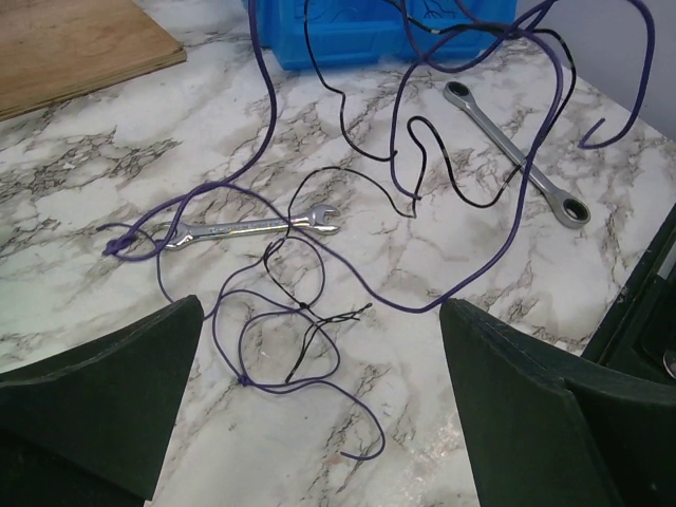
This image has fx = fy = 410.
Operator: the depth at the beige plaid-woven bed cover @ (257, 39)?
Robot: I'd need a view that shows the beige plaid-woven bed cover, and this one doesn't.
